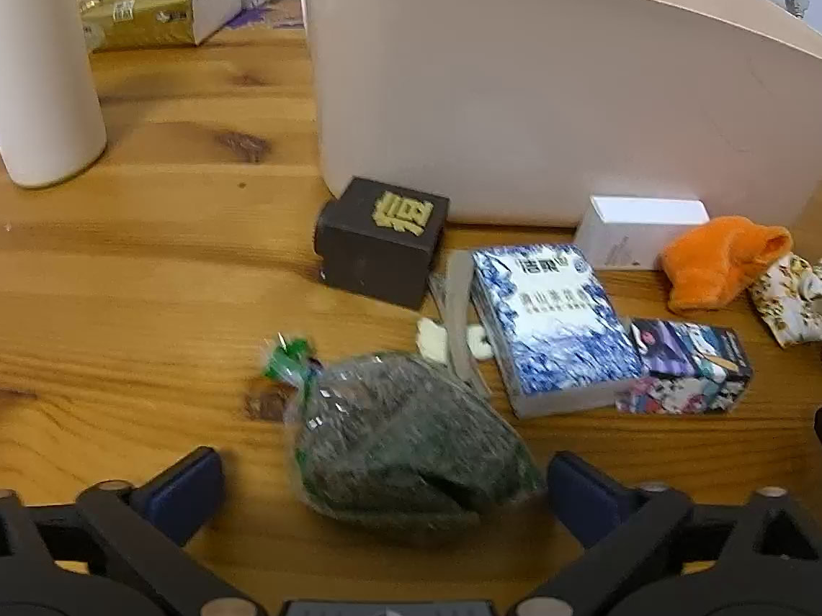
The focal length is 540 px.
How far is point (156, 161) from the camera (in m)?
0.252
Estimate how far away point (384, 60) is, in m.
0.157
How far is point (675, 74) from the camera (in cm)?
15.4
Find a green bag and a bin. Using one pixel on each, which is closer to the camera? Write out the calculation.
Green bag: pixel (401, 448), depth ≈ 13.0 cm
Bin: pixel (567, 74), depth ≈ 15.8 cm
Compare the depths: 13.0 < 15.8
Closer: green bag
